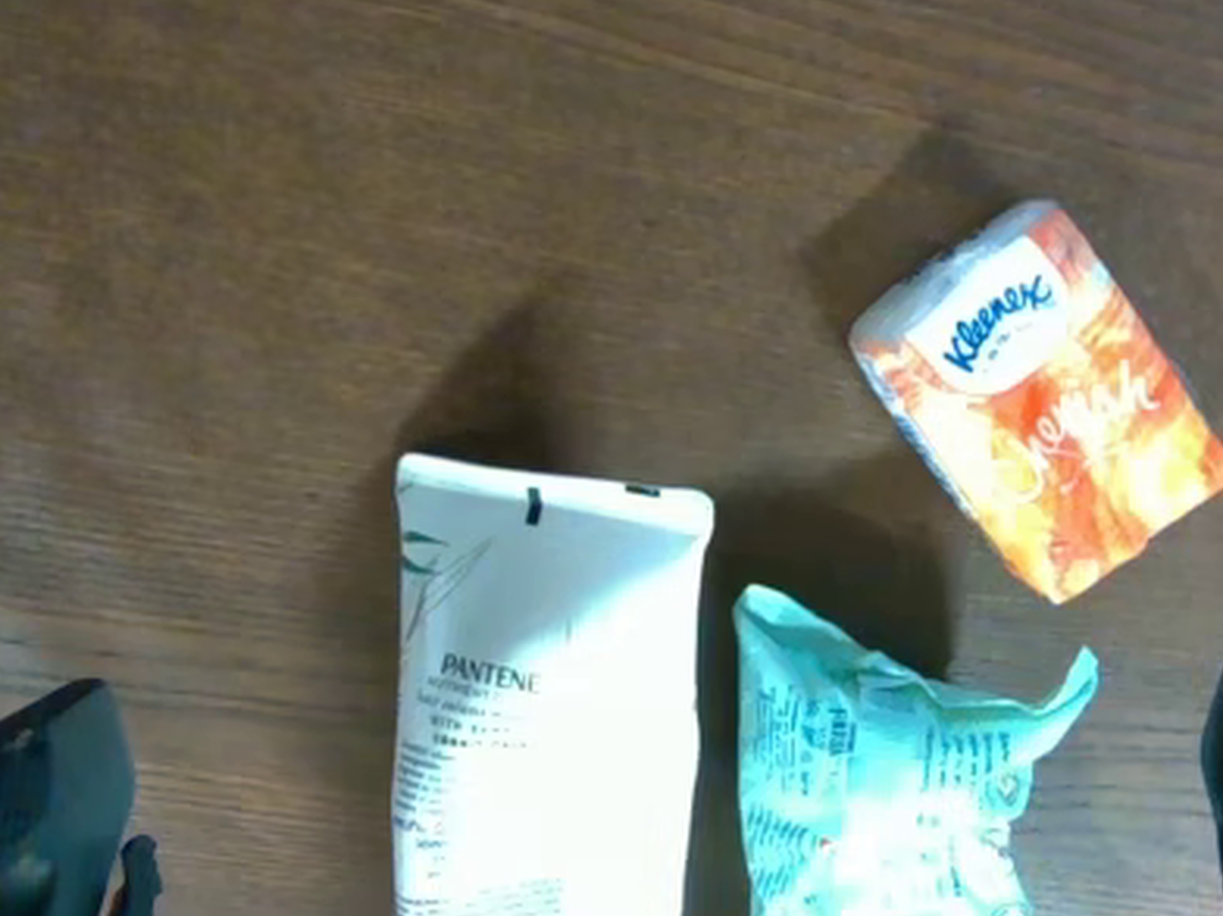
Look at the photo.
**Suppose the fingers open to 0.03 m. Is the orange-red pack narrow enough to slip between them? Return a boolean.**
False

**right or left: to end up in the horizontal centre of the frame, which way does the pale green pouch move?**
left

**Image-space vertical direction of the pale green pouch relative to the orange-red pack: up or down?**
down

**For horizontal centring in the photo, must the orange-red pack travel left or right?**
left

